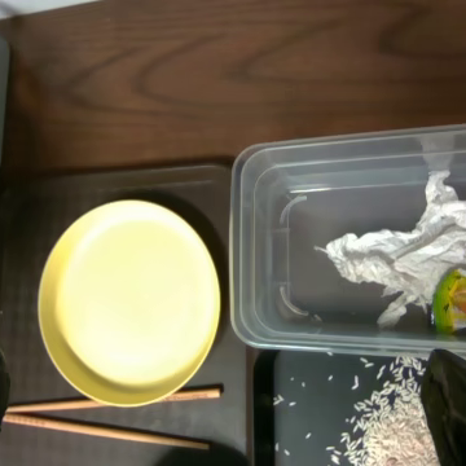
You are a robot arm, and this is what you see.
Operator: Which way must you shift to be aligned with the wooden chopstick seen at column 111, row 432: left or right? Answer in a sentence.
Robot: In the photo, the wooden chopstick seen at column 111, row 432 is found to the left of the gripper.
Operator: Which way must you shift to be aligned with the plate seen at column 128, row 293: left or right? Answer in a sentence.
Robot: In the photo, the plate seen at column 128, row 293 is found to the left of the gripper.
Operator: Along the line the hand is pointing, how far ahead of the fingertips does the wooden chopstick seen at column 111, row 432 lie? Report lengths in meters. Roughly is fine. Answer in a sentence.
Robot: The axial distance from the jaws to the wooden chopstick seen at column 111, row 432 is 0.20 meters.
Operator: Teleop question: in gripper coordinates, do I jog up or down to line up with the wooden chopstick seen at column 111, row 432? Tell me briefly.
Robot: You'd move down.
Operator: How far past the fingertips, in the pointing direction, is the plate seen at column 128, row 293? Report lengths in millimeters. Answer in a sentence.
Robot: Along the tool axis, the plate seen at column 128, row 293 sits beyond the tool tip by 270 millimeters.
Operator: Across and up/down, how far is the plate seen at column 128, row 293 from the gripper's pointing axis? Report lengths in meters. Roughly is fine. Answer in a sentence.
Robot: It's 0.08 meters left and 0.15 meters down in the gripper's frame.
